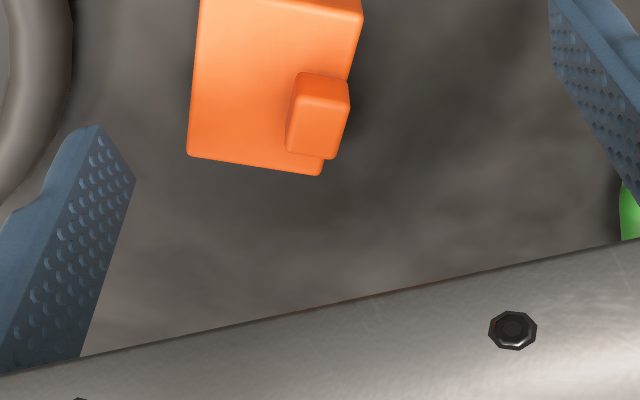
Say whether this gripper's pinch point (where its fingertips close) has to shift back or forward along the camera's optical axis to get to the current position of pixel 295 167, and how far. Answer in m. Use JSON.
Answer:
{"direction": "forward", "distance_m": 0.027}

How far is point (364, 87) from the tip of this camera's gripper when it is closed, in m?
0.032

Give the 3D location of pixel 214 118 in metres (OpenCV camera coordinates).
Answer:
(-0.029, -0.022, 0.167)

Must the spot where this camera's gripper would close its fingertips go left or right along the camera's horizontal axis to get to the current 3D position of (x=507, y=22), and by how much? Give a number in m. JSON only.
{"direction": "right", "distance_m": 0.051}

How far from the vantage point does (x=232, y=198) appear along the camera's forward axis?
0.207 meters

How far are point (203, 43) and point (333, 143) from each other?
41mm

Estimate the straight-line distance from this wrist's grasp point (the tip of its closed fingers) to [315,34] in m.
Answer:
0.015

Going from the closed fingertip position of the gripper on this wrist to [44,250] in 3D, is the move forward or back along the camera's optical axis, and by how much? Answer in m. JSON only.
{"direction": "back", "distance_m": 0.031}

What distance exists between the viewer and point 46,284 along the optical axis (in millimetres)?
119

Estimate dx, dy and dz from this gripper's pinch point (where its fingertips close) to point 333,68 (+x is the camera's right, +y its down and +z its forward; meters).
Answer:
(0.003, -0.008, 0.006)

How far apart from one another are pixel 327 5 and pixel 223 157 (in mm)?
53

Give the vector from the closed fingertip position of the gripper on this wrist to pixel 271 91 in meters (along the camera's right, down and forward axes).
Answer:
(-0.013, -0.003, 0.010)

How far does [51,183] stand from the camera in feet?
0.457

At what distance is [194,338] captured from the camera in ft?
0.243

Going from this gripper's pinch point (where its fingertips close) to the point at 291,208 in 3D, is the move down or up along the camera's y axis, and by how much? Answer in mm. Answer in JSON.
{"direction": "down", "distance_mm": 29}

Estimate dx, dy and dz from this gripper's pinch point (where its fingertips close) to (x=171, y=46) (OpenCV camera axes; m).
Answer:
(-0.042, -0.017, 0.018)

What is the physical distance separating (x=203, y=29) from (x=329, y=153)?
44 millimetres

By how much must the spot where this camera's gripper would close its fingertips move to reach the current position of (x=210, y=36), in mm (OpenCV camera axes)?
(-27, -15, -1)

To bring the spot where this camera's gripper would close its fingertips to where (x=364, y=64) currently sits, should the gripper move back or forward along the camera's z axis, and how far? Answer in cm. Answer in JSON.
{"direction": "forward", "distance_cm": 2.3}

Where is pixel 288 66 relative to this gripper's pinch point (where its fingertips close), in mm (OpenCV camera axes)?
(-8, -8, 5)
